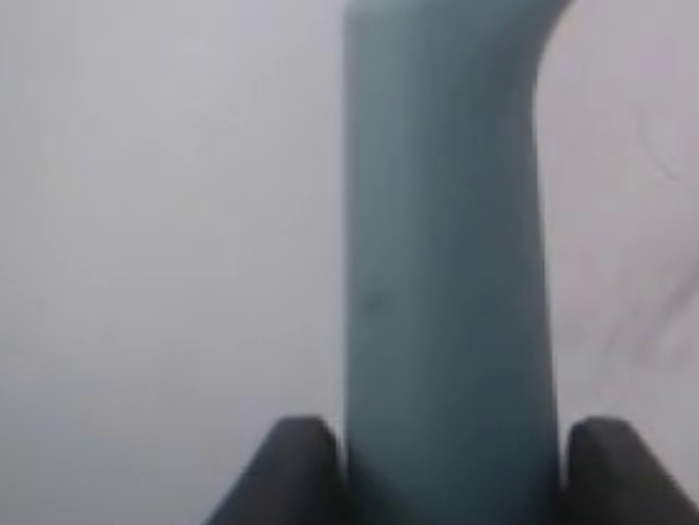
1. Give me the direct distance from point (98, 100) to point (429, 105). [centimeters]
14.1
2. Which one is more in the foreground, point (436, 26) or point (98, 100)?
point (436, 26)
3. How far apart are point (436, 26) and point (85, 476) in real space, point to point, in centimeters?
16.2
4. Could you tell me how far apart point (692, 252) and point (555, 95) really are, in centimeters?
3.7
5. When you look at this picture and think about how far things are from the camera, which would you say is nearer, point (429, 105) or point (692, 252)?
point (429, 105)
6. How much distance separates the camera from point (105, 267), in centimeters?
24.0
7. For this image, determine the depth of point (555, 95). [centimeters]
21.7
